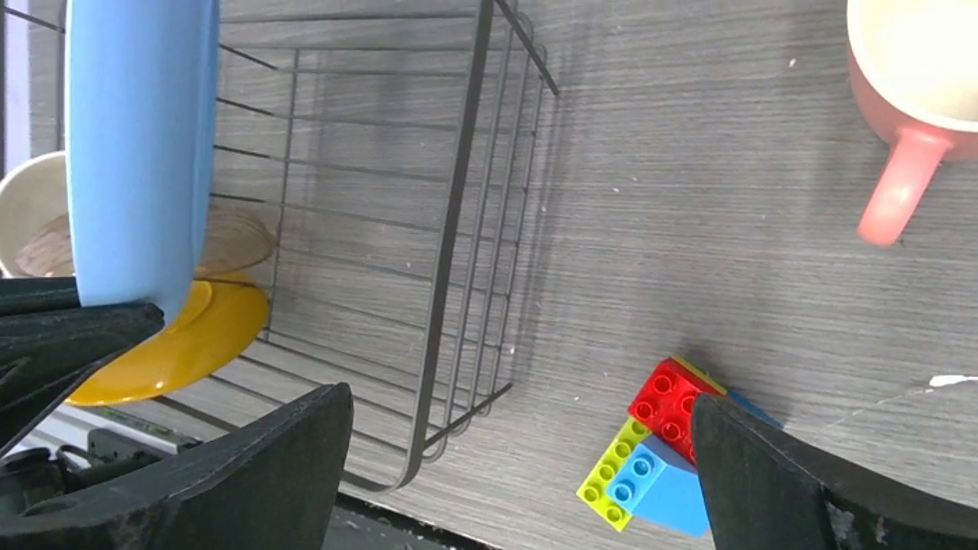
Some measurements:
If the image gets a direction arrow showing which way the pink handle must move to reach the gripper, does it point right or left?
Left
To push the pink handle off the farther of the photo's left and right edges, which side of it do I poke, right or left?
Right
